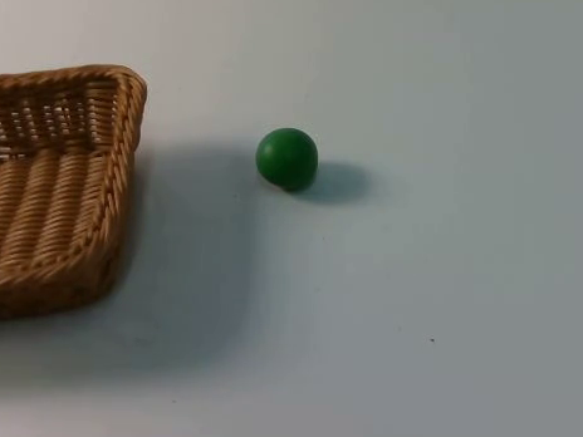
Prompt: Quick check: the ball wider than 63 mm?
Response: No.

